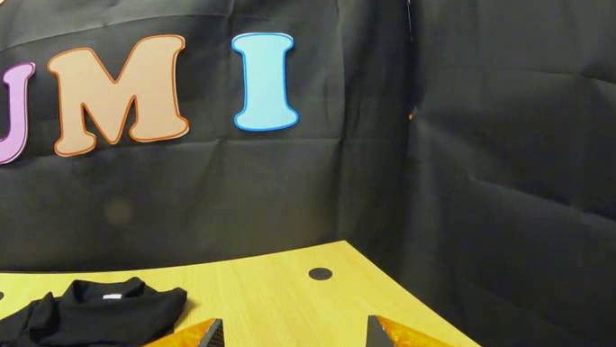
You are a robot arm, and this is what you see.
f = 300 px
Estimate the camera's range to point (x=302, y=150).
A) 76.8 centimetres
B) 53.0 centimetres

A)

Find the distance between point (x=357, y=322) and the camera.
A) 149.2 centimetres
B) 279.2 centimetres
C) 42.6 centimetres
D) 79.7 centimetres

C)

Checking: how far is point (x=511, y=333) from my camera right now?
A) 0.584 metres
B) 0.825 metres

A)

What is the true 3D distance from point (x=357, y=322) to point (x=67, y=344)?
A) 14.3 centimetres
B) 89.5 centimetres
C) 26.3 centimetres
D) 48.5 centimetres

D)

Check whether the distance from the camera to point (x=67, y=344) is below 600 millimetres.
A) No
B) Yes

B)

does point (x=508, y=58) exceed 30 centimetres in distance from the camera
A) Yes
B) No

A)

